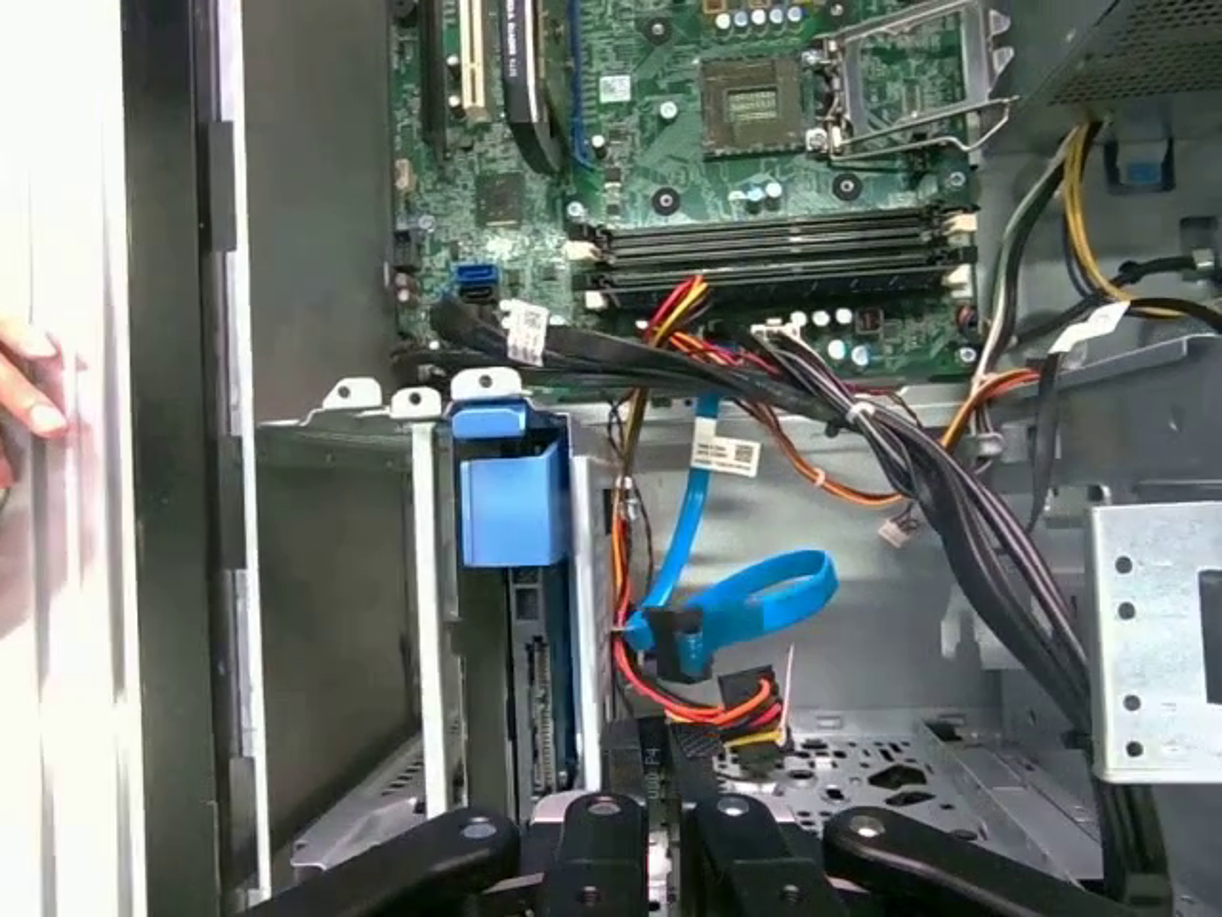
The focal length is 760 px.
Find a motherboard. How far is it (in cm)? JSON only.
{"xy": [600, 151], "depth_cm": 31.8}
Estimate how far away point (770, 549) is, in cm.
32.9
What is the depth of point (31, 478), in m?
0.372
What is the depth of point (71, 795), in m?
0.366
